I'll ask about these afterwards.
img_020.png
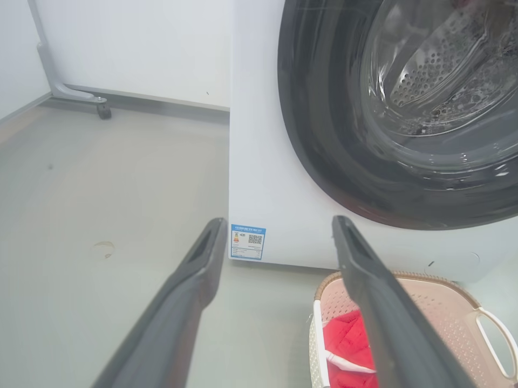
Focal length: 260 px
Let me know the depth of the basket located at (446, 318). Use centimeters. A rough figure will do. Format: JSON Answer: {"result_cm": 46}
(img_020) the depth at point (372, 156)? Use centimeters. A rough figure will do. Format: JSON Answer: {"result_cm": 36}
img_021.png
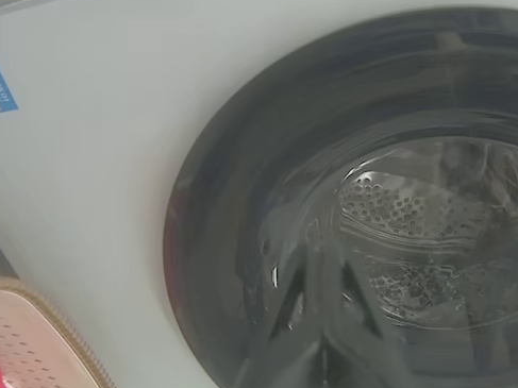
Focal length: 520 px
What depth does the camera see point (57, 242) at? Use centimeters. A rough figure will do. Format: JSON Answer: {"result_cm": 57}
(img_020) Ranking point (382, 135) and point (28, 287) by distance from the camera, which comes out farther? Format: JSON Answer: {"result": "point (28, 287)"}
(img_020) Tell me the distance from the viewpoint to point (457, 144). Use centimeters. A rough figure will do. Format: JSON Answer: {"result_cm": 36}
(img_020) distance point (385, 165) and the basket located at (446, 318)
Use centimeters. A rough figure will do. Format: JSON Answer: {"result_cm": 34}
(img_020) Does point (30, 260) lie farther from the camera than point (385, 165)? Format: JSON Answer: {"result": true}
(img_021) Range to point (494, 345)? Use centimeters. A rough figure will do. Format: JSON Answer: {"result_cm": 49}
